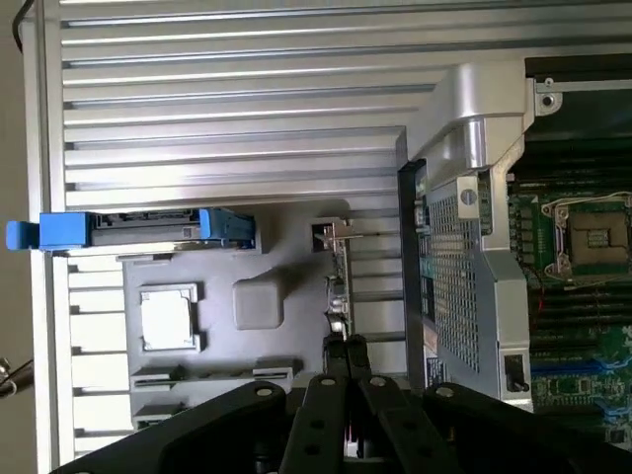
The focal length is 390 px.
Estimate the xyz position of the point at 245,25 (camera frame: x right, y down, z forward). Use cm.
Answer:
(-6.9, -21.3, 37.9)

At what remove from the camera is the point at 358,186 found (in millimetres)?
375

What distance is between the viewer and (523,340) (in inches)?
8.04

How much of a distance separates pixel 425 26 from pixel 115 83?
31.1 cm

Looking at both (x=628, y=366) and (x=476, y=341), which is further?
(x=628, y=366)

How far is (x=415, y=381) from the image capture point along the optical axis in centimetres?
35.5

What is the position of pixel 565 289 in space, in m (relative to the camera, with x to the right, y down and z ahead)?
(0.228, 0.044, 0.351)

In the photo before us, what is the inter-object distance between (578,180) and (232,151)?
0.32 meters

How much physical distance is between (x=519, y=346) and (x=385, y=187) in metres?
0.20

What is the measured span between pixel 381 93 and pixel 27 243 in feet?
1.03

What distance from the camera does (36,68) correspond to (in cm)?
37.7

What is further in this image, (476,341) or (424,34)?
(424,34)

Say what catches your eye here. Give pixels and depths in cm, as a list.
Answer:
- holder [258,301]: 22.6 cm
- upright card [338,287]: 29.6 cm

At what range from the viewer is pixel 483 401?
9.7 cm

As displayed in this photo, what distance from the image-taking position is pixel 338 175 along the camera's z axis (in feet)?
1.23

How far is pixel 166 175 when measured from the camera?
377mm

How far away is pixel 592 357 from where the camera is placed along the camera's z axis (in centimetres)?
35.2
